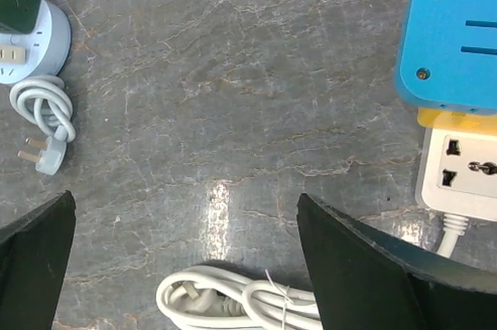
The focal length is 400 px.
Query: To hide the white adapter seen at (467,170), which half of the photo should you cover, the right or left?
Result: right
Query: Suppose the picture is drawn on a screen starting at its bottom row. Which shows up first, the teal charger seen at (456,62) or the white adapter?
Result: the white adapter
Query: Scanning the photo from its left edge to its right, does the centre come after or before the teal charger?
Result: before
